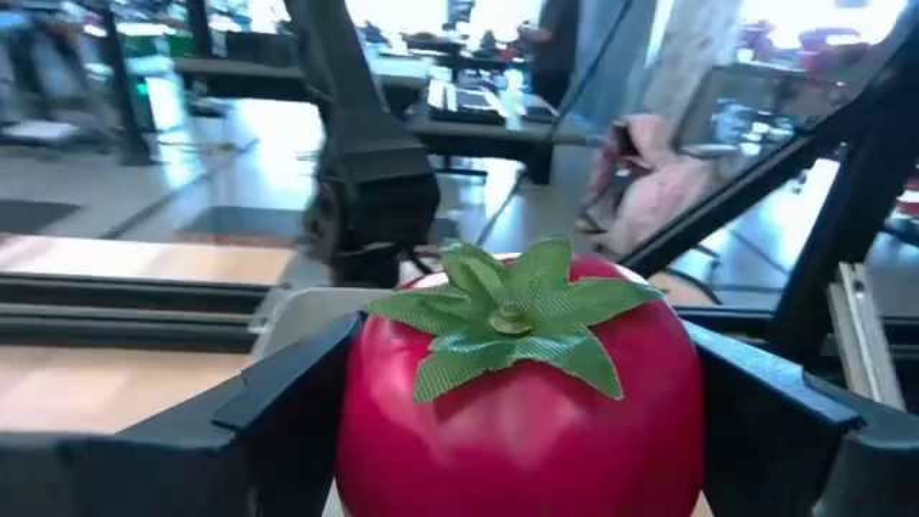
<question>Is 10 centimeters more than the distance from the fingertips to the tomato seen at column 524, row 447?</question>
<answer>Yes</answer>
